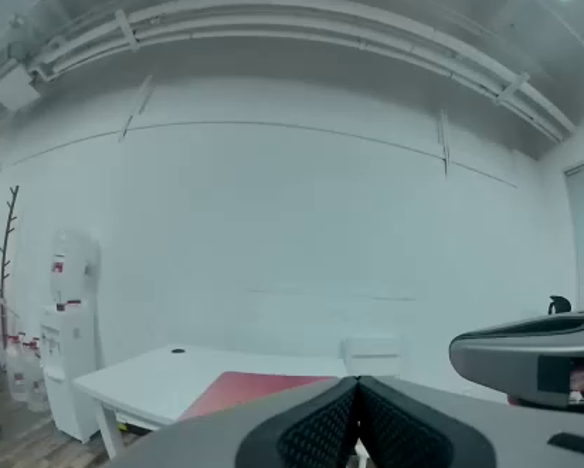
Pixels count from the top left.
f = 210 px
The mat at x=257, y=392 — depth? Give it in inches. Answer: The depth is 22.6 inches.
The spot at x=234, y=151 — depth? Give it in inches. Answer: The depth is 56.0 inches.
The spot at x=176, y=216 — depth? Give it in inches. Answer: The depth is 52.2 inches.
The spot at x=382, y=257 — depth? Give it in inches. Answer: The depth is 48.1 inches.
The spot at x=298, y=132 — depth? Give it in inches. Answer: The depth is 56.9 inches.
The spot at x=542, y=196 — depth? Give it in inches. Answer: The depth is 52.2 inches.
